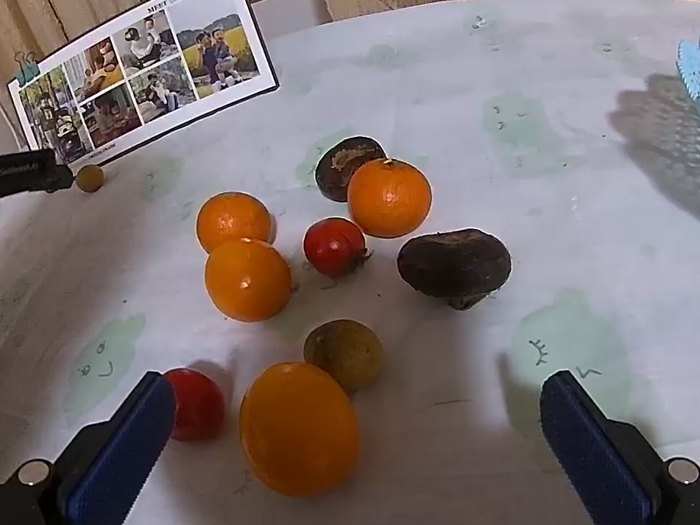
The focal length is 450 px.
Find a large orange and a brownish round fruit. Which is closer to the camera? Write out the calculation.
Large orange: pixel (299, 428), depth ≈ 12.3 cm
Brownish round fruit: pixel (343, 354), depth ≈ 15.1 cm
Comparison: 12.3 < 15.1
Answer: large orange
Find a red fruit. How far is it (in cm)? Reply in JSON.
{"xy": [196, 403], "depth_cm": 15.3}
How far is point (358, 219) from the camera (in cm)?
21.2
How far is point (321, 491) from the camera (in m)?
0.121
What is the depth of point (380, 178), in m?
0.204
